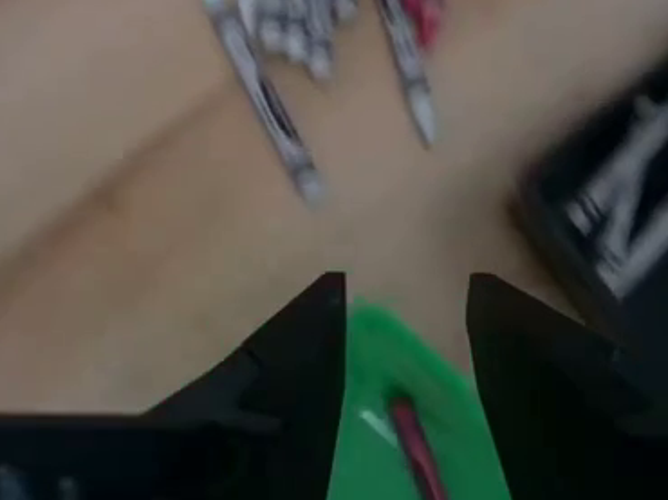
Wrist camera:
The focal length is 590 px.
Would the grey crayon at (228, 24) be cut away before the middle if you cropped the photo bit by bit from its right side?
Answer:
No
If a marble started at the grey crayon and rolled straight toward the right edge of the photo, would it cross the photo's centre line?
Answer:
Yes
